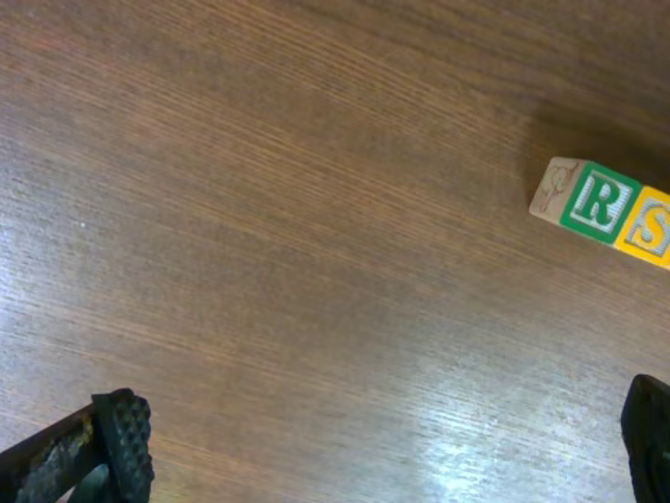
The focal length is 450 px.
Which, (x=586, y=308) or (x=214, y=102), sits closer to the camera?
(x=214, y=102)

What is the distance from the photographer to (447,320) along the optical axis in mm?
236

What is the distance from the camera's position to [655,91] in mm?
208

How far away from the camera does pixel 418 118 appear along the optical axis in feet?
0.686

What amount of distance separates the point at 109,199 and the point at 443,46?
16.7 centimetres

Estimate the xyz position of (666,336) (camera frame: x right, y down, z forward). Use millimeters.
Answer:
(190, 48, 242)

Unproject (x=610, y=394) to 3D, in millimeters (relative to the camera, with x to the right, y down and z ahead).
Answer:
(161, 84, 250)

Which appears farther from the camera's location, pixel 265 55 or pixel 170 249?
pixel 170 249

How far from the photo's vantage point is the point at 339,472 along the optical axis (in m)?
0.258

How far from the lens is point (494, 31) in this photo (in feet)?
0.657

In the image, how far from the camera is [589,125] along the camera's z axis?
8.32 inches

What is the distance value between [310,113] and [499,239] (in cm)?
11.1

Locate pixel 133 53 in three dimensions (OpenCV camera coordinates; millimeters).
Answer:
(-85, -84, 200)

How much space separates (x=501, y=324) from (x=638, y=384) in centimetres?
15.8

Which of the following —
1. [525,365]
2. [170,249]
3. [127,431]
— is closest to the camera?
[127,431]

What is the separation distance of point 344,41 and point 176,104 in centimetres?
7.9

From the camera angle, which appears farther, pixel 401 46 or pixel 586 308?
pixel 586 308

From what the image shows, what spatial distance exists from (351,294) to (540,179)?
11.1 cm

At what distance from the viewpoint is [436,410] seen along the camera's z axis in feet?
0.817

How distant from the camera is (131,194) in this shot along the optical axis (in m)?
0.215

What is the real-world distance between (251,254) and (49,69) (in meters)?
0.115

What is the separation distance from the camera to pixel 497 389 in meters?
0.247

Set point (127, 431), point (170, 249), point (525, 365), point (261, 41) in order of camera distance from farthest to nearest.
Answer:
point (525, 365) > point (170, 249) > point (261, 41) > point (127, 431)
